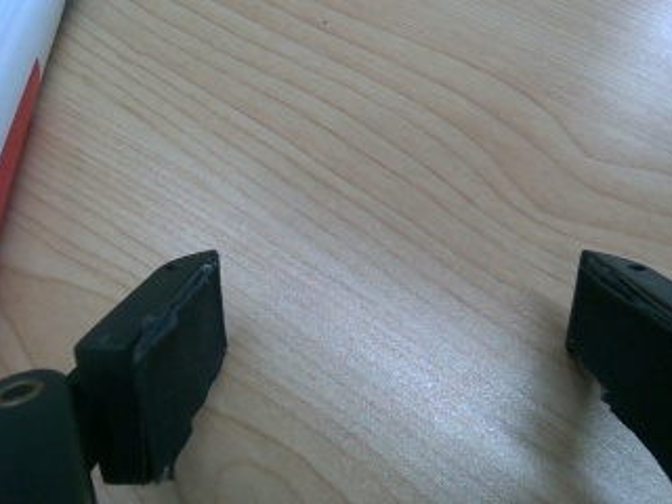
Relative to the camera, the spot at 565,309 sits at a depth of 105 millimetres.
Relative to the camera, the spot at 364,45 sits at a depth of 153 millimetres.
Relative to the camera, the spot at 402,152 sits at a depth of 130 millimetres.
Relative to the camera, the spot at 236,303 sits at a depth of 110 millimetres.
